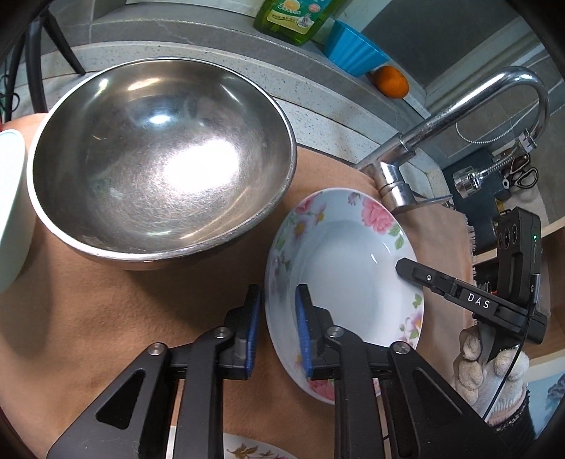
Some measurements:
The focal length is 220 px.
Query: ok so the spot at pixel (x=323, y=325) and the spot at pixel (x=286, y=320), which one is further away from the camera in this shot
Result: The spot at pixel (x=286, y=320) is farther.
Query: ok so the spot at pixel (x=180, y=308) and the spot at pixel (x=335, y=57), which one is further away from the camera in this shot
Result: The spot at pixel (x=335, y=57) is farther.
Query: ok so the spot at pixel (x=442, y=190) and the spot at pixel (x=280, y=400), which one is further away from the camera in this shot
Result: The spot at pixel (x=442, y=190) is farther.
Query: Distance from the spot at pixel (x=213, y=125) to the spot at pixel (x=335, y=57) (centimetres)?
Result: Estimated: 26.6 centimetres.
